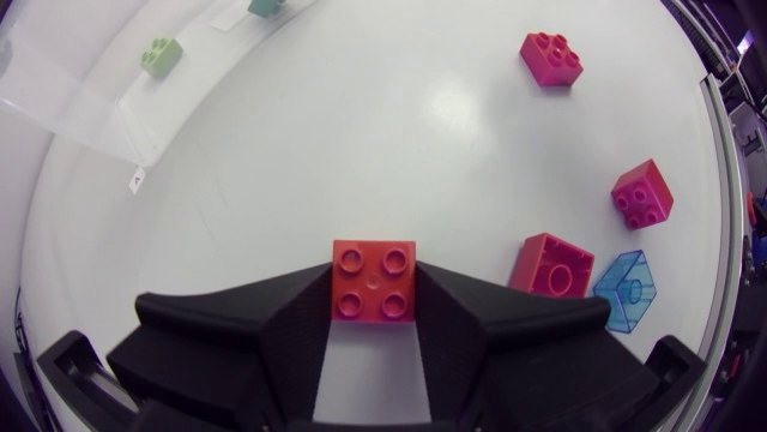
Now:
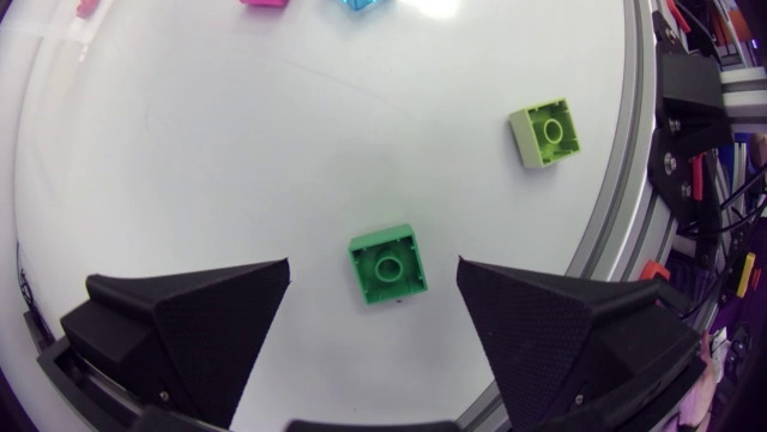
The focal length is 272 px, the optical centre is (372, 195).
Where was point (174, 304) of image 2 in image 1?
on the gripper
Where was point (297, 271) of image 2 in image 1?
out of view
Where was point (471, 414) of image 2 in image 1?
out of view
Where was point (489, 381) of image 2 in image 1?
out of view
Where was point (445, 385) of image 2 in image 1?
out of view
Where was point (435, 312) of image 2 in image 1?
out of view
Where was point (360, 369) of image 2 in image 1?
out of view
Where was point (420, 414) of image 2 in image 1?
out of view
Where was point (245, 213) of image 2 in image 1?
out of view
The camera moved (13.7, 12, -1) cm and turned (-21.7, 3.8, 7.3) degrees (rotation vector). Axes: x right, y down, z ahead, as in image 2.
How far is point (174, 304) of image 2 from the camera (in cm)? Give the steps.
In image 1: it moves with the camera, so can't triangulate
Depth by eye ≈ 4.2 cm
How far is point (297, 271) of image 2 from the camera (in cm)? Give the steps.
In image 1: out of view, so can't triangulate
Depth by eye ≈ 14.9 cm
